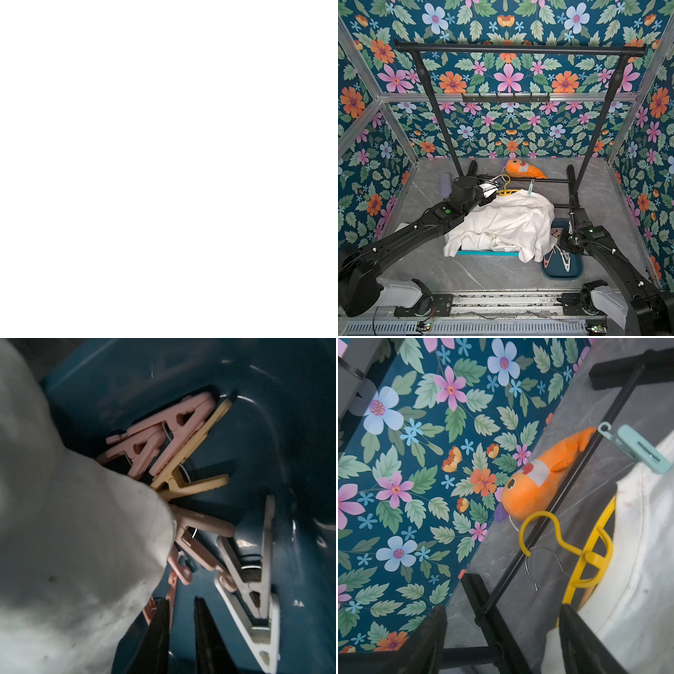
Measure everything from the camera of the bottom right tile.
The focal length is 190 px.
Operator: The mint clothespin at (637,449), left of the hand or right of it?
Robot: right
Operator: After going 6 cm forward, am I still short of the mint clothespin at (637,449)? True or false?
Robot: true
